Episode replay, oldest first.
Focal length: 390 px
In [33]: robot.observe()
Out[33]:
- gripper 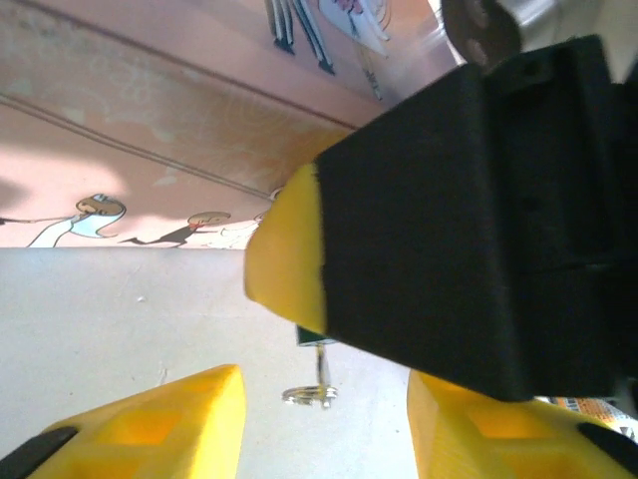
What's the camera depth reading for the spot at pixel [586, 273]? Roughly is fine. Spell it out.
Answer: Six centimetres.
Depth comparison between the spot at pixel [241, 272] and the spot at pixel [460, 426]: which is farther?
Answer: The spot at pixel [241, 272].
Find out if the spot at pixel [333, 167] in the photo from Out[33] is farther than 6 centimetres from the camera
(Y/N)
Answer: Y.
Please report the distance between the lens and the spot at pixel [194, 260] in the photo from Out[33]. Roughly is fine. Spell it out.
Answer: Fifteen centimetres.
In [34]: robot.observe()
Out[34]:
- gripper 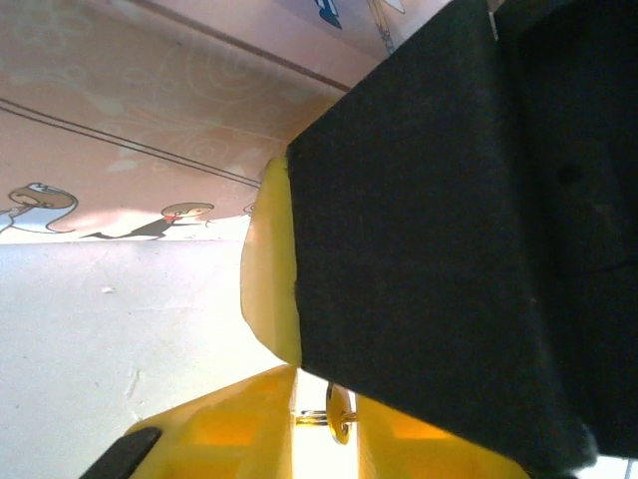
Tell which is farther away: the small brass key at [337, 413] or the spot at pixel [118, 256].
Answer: The spot at pixel [118, 256].
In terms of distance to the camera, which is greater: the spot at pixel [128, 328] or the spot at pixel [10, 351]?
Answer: The spot at pixel [128, 328].
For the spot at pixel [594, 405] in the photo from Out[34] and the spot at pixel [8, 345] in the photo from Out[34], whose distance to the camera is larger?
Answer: The spot at pixel [8, 345] in the photo from Out[34].
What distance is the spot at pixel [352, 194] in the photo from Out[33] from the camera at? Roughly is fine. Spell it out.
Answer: Eight centimetres.
